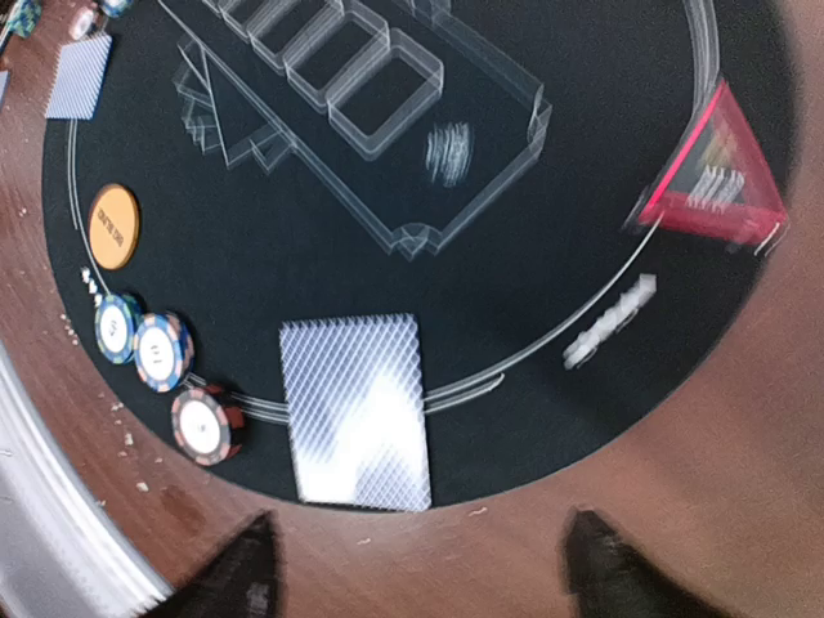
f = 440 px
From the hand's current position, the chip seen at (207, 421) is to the left.
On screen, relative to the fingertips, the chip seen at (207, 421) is higher.
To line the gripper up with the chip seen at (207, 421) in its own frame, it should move 104 mm left and 41 mm down.
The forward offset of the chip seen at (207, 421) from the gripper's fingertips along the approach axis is 90 mm.
